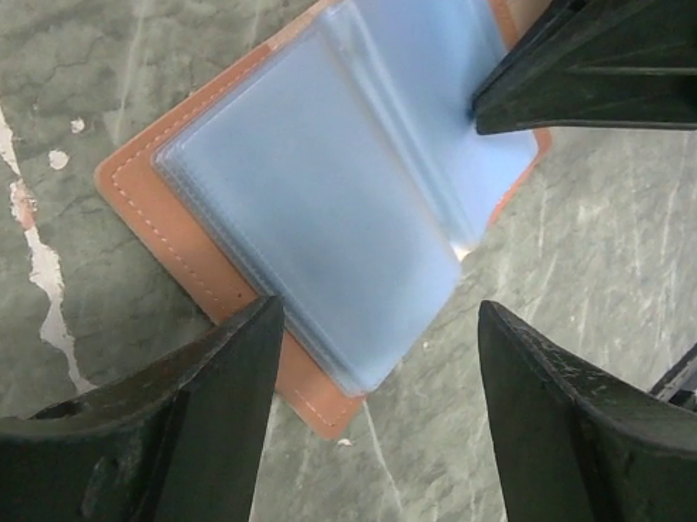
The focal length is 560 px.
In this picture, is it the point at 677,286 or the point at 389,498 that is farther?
the point at 677,286

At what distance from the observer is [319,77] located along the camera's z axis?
155 millimetres

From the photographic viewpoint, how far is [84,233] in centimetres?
13.2

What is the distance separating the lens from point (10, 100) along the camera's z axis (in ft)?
0.393

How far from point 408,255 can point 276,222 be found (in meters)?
0.050

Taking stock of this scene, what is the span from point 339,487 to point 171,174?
11.6 cm

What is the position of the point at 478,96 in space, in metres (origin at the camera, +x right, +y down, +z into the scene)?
(0.046, -0.058, 0.193)

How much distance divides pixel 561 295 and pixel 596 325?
4.3 centimetres

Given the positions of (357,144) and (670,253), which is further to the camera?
(670,253)

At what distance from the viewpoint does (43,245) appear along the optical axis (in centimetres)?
12.7

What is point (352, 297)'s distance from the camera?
169mm

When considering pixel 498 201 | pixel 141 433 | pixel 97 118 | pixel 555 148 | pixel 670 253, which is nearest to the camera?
pixel 141 433

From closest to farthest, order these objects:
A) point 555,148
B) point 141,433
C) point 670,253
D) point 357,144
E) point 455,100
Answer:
point 141,433, point 357,144, point 455,100, point 555,148, point 670,253

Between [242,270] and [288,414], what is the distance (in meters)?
0.049

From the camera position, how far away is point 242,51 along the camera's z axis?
150 mm

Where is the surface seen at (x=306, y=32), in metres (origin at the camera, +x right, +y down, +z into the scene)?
(-0.011, -0.063, 0.152)

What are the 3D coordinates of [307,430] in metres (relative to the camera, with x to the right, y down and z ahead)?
(-0.013, 0.053, 0.178)

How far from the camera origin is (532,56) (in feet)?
0.573

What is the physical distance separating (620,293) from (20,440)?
31.5 centimetres

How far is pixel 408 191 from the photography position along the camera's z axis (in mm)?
180

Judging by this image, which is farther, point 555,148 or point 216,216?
point 555,148

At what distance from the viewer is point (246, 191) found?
5.74 inches

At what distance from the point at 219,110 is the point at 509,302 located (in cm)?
15.2
